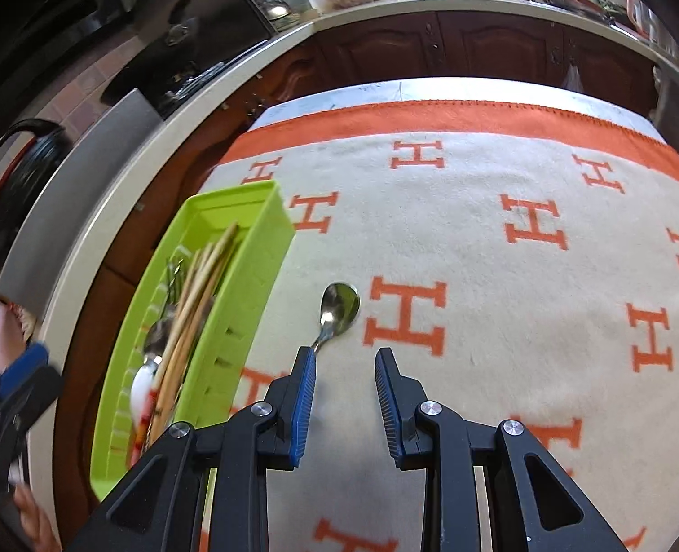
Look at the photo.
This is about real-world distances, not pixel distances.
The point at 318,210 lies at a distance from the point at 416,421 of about 18.4 centimetres.
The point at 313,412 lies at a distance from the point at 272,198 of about 14.1 centimetres.
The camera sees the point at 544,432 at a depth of 9.4 centimetres.
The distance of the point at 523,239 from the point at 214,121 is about 47.7 centimetres.
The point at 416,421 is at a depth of 7.4 centimetres.
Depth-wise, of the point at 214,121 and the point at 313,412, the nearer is the point at 313,412.
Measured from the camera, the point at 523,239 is 15.0 centimetres away.
